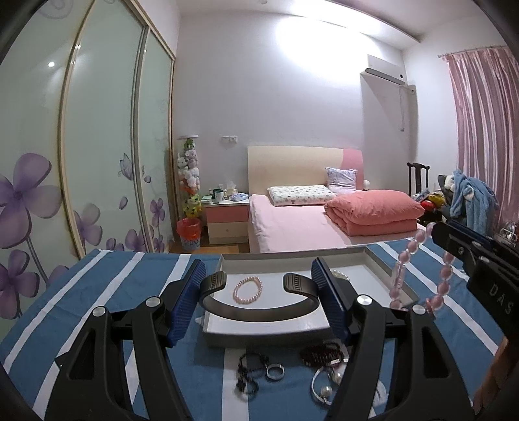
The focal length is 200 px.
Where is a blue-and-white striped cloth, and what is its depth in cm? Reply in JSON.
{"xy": [114, 279], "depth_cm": 32.4}
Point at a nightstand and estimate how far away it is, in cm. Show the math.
Location: (227, 217)
Edges: (226, 199), (227, 243)
Span in pixels = sqrt((227 - 226)^2 + (243 - 199)^2) = 44 px
Real span ≈ 46.9 cm
Distance from the camera = focal length * real span / span in pixels = 200 * 46.9 / 44 = 213.2 cm
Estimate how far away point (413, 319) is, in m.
0.051
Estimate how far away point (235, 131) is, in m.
2.136
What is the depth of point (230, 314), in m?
0.103
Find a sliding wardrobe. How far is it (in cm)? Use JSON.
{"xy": [98, 164], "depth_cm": 85.0}
